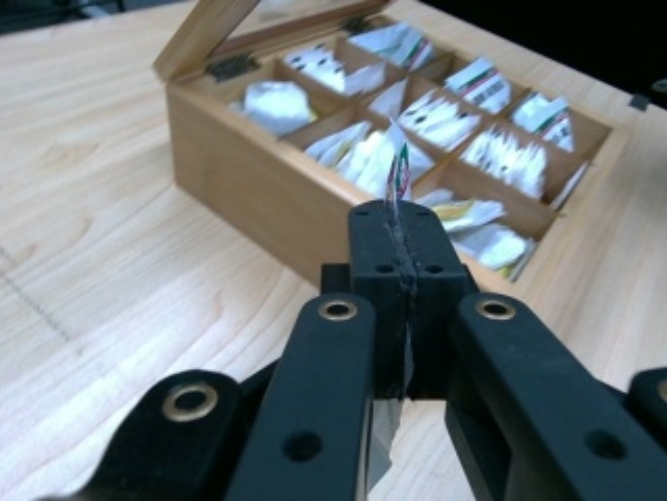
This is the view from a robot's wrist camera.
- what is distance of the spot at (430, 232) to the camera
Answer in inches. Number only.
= 4.1
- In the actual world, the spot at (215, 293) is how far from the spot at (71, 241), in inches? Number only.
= 3.6
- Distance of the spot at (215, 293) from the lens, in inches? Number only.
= 10.1
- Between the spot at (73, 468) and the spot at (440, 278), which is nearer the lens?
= spot at (440, 278)
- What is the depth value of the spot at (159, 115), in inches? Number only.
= 14.3
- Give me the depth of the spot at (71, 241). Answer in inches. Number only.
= 10.5
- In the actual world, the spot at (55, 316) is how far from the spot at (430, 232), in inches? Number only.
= 8.3
